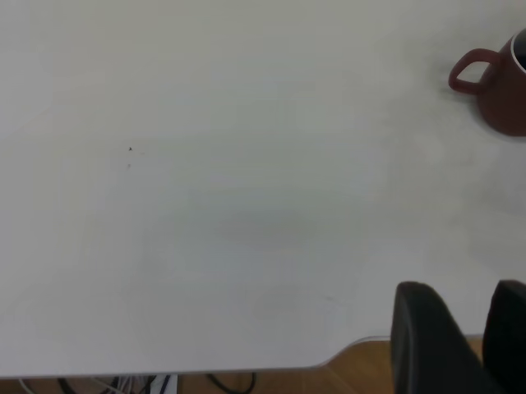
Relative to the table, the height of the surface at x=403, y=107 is 0.00 m.
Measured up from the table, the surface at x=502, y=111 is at 0.02 m.
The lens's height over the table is 0.46 m.
